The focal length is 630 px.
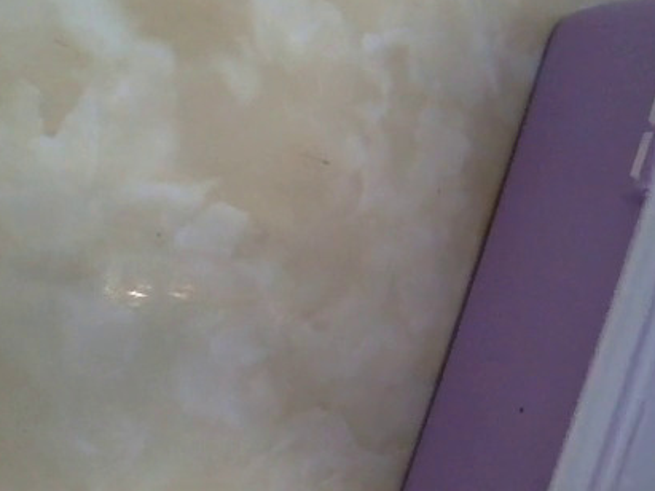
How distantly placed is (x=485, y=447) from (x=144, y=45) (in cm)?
15.6

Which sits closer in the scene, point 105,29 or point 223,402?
point 105,29

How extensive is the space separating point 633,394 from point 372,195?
0.094 meters

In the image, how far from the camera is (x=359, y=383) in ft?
0.685

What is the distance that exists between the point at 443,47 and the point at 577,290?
88 mm

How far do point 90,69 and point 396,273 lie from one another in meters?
0.113

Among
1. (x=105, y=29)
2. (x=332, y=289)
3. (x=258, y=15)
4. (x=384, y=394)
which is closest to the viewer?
(x=105, y=29)

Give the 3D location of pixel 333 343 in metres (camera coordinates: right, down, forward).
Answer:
(0.002, 0.031, 0.199)

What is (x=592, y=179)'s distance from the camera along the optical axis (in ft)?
0.665

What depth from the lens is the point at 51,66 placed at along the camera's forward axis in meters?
0.138

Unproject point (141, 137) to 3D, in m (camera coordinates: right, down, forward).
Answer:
(-0.045, -0.026, 0.152)

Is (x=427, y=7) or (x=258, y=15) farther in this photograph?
(x=427, y=7)

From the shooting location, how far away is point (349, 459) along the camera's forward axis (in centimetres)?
21.2

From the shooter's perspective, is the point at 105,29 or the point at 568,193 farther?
the point at 568,193

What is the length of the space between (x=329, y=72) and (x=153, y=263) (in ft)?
0.242

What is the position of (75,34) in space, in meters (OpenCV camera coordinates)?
(-0.055, -0.046, 0.140)

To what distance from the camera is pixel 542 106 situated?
0.760 ft

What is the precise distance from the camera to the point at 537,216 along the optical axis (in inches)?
8.55

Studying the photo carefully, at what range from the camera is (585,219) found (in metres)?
0.200

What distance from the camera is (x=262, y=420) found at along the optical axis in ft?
0.611

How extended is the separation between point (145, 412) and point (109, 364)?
1.8cm

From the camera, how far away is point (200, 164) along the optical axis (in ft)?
0.533

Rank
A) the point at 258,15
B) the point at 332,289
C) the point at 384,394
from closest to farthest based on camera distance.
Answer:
the point at 258,15 → the point at 332,289 → the point at 384,394
